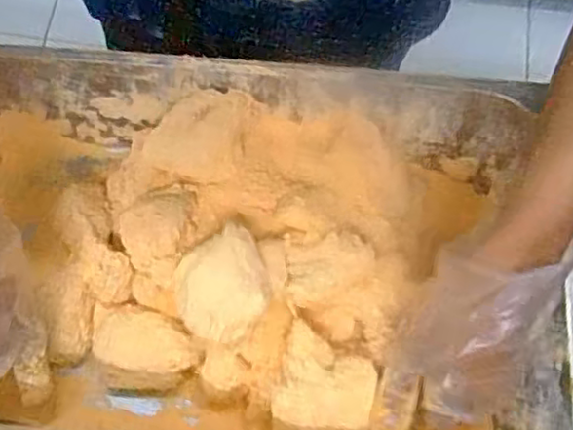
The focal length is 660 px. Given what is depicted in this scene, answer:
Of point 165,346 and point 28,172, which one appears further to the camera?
point 28,172

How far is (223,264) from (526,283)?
20.9 cm

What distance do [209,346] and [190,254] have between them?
0.255ft

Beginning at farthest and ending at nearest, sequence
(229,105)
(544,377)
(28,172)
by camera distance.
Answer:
(28,172), (229,105), (544,377)

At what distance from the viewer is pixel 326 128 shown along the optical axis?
1.934 ft

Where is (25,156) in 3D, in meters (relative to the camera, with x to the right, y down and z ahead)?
(-0.261, -0.059, 0.629)

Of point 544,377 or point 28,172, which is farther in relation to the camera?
point 28,172

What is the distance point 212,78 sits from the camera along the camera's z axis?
1.772ft

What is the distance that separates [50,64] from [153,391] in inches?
11.86

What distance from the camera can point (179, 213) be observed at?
21.28 inches

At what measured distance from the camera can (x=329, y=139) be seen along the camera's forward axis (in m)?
0.587

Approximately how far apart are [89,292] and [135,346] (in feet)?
0.216

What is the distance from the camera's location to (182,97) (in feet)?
1.838

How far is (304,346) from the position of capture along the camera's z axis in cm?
51.9

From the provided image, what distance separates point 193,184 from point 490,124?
251 mm

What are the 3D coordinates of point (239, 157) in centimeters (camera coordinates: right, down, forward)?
(-4.2, -5.0, 56.8)

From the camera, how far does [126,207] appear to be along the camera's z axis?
22.43 inches

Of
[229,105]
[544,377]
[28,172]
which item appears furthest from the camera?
[28,172]

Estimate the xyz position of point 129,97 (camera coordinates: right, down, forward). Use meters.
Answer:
(-0.142, -0.106, 0.576)

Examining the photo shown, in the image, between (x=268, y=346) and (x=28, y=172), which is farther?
(x=28, y=172)

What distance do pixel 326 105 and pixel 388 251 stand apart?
13.2cm

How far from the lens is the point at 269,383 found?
1.804 ft

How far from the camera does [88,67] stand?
0.535 metres
